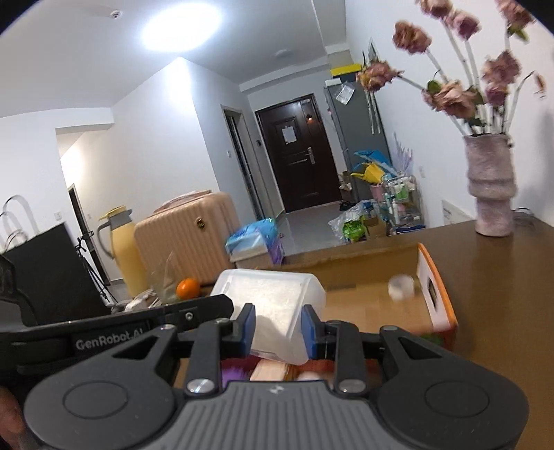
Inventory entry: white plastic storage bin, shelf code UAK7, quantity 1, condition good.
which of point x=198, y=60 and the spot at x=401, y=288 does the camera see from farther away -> Point x=198, y=60
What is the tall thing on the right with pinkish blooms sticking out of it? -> A vase of flowers
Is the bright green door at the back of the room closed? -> The door at the back is dark brown, not bright green, and it looks closed.
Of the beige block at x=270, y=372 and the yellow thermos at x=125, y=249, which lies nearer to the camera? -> The beige block
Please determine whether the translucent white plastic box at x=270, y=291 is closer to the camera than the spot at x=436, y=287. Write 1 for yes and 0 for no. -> 1
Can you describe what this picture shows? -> A gripper is in front of a table holding a white plastic bin, an open box, a vase of flowers and other household items, with a dark door in the background.
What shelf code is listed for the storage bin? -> UAK7
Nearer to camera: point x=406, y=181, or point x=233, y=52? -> Point x=406, y=181
